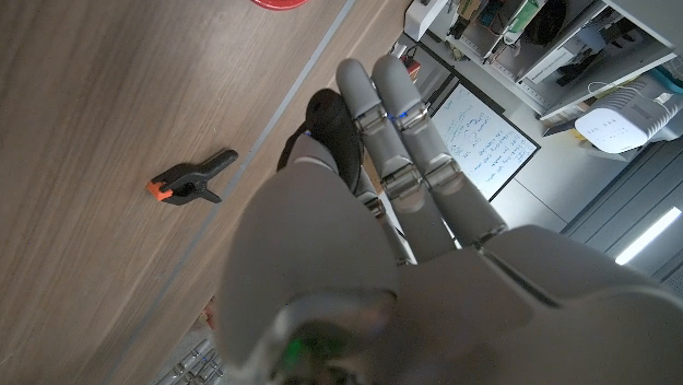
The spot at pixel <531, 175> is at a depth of 2164 millimeters.
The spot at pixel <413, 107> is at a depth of 112 millimeters.
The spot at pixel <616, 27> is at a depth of 1270 millimeters.
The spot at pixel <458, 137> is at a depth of 2021 millimeters.
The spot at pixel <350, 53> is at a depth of 479 millimeters.
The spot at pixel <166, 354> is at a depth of 777 millimeters.
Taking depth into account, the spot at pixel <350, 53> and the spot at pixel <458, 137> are 1819 millimeters apart.
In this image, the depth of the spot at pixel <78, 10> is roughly 163 millimeters.
